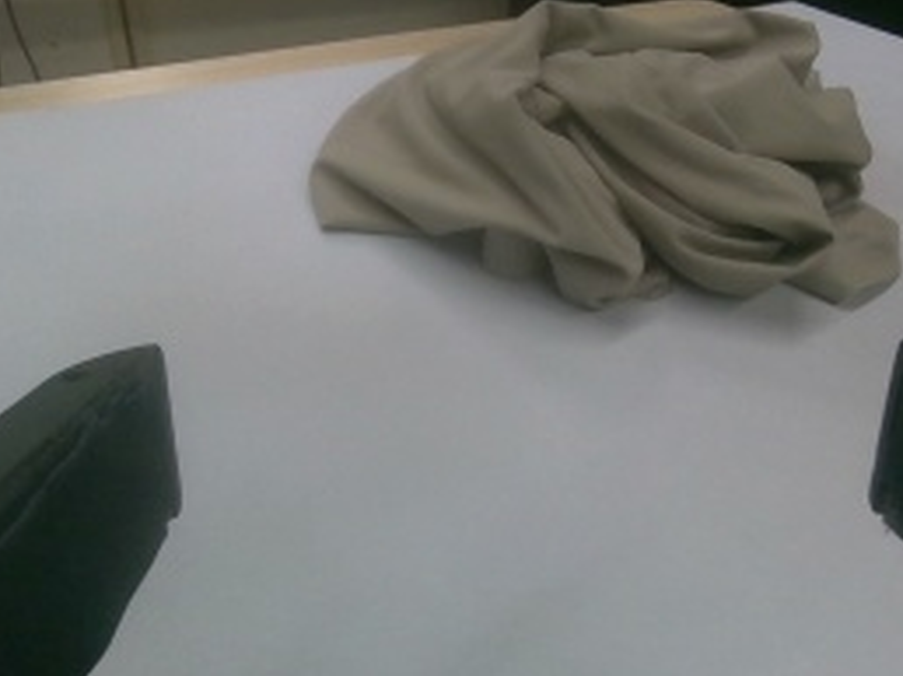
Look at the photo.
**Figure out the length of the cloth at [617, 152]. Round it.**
I'd put the cloth at [617, 152] at 0.22m.

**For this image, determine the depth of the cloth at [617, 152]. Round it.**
Somewhere near 0.29m.

